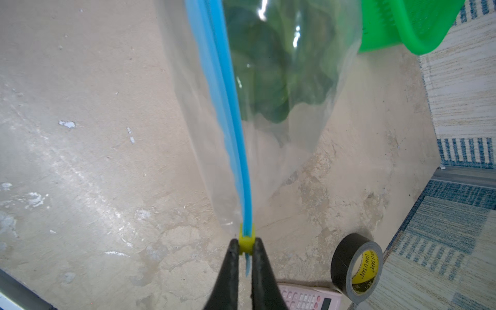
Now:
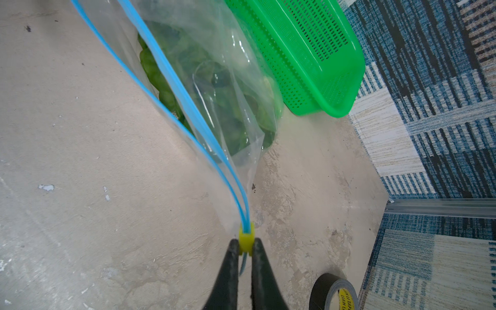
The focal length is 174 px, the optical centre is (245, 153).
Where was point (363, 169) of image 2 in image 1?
[419, 128]
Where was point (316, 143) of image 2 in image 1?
[369, 91]
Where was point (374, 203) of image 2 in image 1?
[421, 168]
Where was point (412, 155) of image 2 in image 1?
[494, 115]
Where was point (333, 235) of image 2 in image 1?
[369, 198]
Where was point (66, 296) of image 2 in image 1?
[105, 231]
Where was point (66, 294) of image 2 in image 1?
[105, 229]
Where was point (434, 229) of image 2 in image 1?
[492, 204]
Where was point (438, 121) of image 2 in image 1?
out of view
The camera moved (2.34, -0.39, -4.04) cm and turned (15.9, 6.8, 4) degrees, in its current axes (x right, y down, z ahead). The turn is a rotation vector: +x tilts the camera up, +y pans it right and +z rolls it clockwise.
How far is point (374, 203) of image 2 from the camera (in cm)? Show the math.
Match in image 1: (421, 168)
Lens distortion: small
With the camera's turn undone = (421, 168) rotated by (-15.9, -6.8, -4) degrees = (393, 203)
Parallax in x = 393 - 374 = 19 px
Pixels from centre = 393 - 245 = 148 px
Depth = (focal length · move right - pixels from centre · move ahead) / parallax = (174 · 2.34 - 148 · (-4.04)) / 19 = (407.16 - (-597.92)) / 19 = 1005.08 / 19 = 52.9 cm
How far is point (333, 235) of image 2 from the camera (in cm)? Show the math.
Match in image 1: (369, 198)
Lens distortion: small, but non-square pixels can throw off triangulation
Depth ≈ 39.9 cm
